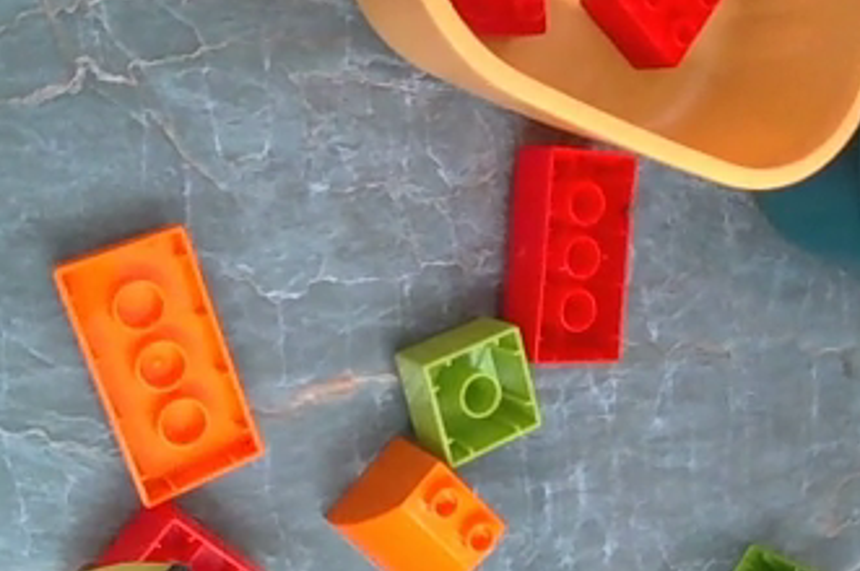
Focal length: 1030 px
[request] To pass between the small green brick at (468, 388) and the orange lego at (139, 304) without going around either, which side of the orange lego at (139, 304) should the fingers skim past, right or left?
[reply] right
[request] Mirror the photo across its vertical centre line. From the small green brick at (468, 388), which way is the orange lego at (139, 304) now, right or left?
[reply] right
